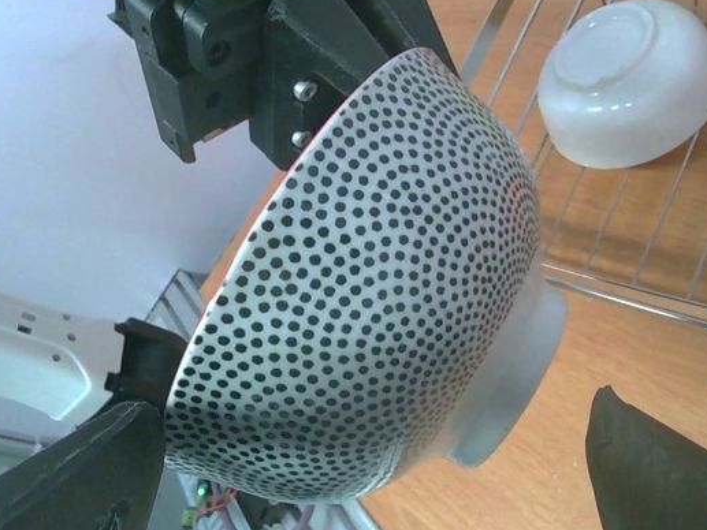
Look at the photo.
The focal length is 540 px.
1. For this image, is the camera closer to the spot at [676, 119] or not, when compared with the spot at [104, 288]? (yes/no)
yes
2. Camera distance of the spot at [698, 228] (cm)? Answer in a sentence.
From where the picture was taken, the spot at [698, 228] is about 30.5 cm away.
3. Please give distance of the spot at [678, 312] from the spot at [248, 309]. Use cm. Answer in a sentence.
In the real scene, the spot at [678, 312] and the spot at [248, 309] are separated by 28.6 cm, point to point.
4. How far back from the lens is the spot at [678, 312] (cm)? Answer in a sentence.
From where the picture was taken, the spot at [678, 312] is about 29.2 cm away.
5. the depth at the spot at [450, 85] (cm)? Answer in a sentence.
In camera coordinates, the spot at [450, 85] has a depth of 10.9 cm.
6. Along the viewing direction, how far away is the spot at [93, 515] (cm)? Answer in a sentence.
The spot at [93, 515] is at a depth of 7.7 cm.
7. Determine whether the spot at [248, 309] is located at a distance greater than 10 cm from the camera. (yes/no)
no
